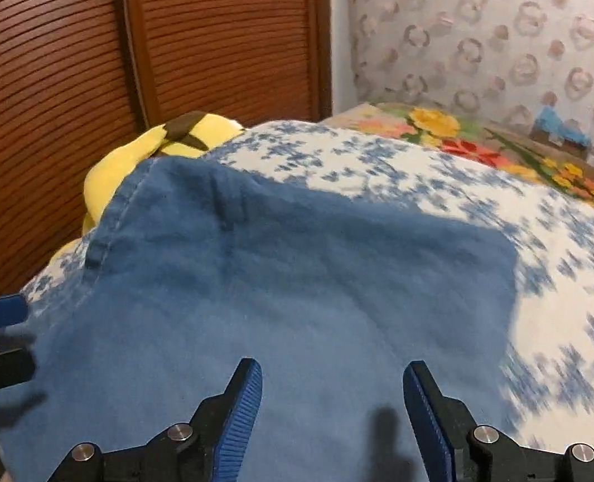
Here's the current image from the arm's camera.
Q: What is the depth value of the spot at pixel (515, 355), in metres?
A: 0.164 m
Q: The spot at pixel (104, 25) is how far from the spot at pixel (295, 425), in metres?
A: 0.891 m
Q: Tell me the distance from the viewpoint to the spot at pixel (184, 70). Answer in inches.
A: 31.5 in
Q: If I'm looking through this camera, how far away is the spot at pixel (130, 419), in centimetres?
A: 13.6 cm
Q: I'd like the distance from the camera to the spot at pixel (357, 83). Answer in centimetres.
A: 214.4 cm
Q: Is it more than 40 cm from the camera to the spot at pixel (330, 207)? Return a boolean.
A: false
